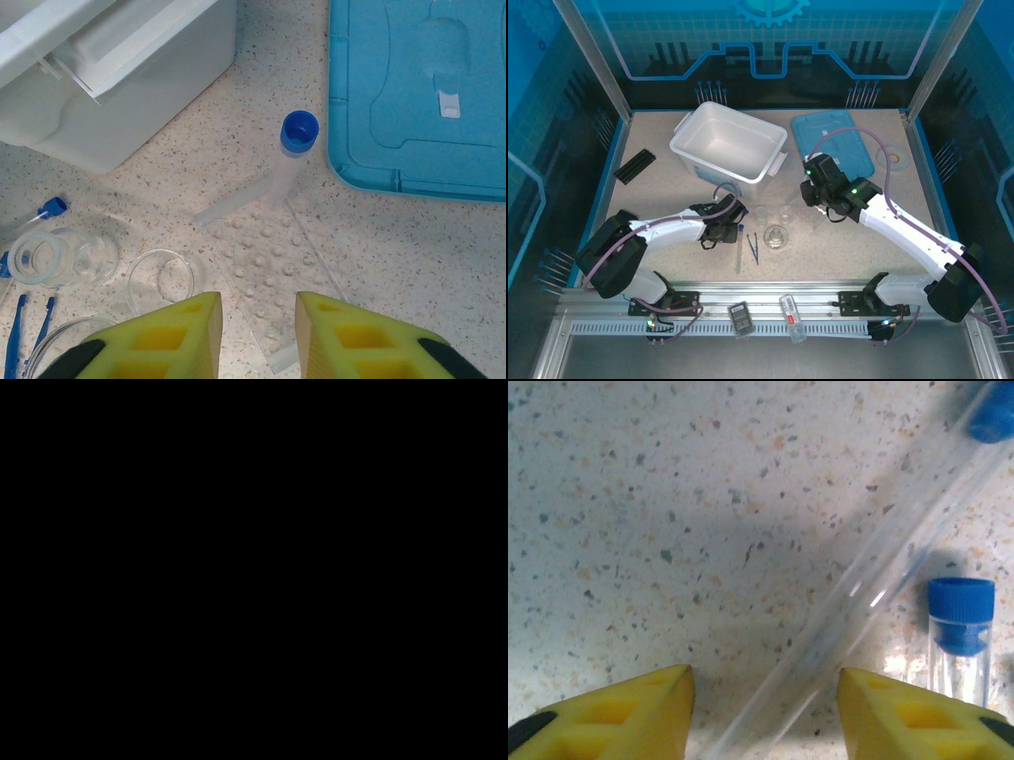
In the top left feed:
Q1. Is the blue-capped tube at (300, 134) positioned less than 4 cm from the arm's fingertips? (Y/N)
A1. N

